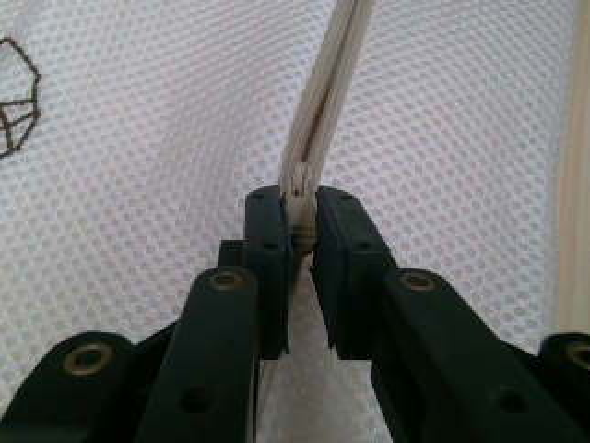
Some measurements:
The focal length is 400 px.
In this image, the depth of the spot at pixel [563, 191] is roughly 140 mm.
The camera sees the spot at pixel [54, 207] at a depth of 121 mm.
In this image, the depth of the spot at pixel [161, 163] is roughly 128 mm.
